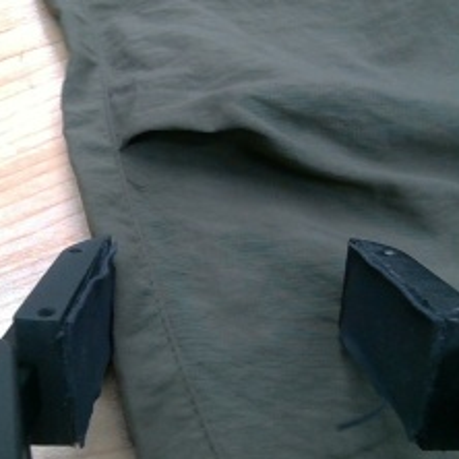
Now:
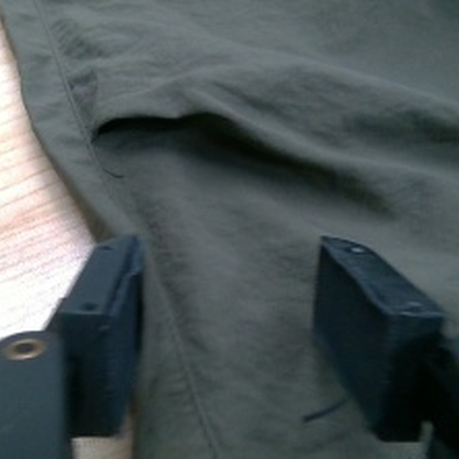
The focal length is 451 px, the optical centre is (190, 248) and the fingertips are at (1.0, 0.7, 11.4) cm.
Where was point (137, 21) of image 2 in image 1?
[181, 31]
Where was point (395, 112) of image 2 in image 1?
[447, 128]
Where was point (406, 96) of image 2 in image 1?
out of view
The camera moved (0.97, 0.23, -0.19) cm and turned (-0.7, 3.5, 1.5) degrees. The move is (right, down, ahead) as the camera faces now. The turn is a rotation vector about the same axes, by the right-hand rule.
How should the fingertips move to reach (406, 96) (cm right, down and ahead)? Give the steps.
Match in image 1: out of view, so can't triangulate
Depth ≈ 12.5 cm
Right of the camera = (x - centre x) * depth / focal length = (406 - 190) * 12.5 / 451 = 6.0 cm
Down from the camera = (y - centre y) * depth / focal length = (96 - 248) * 12.5 / 451 = -4.2 cm
Offset = (right, down, depth) - fingertips = (6.0, -4.2, 12.5) - (1.0, 0.7, 11.4) = (5.0, -4.9, 1.1) cm
Would closing now pinch that exact spot? no
